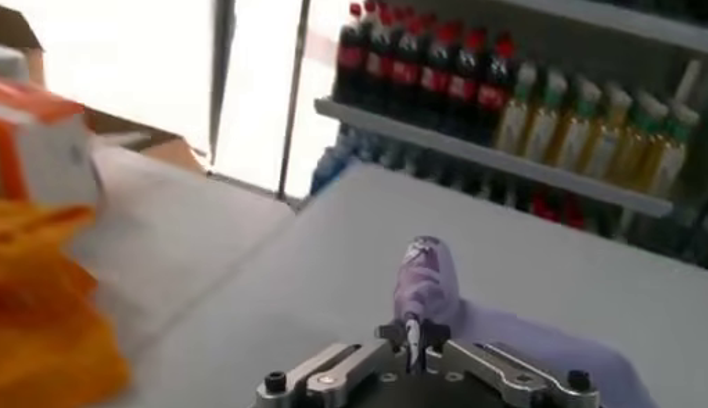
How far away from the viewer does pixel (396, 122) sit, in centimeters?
113 centimeters.
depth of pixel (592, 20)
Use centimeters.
95 centimeters.
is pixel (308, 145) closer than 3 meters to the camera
Yes.
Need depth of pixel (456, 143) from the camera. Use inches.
43 inches.
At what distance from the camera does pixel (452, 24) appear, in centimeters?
118 centimeters.
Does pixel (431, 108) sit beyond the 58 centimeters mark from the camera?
Yes.
